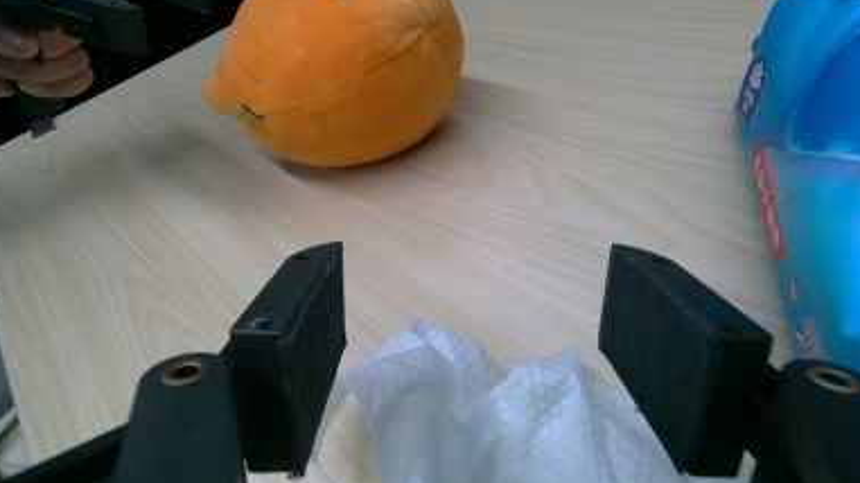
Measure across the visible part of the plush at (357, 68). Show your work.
Physical size ≈ 13.6 cm
Endpoints: (215, 68), (461, 68)
Apparent size = 461 − 215 = 246 px
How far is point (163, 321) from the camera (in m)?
0.243
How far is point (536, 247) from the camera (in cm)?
21.7
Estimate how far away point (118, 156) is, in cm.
40.2
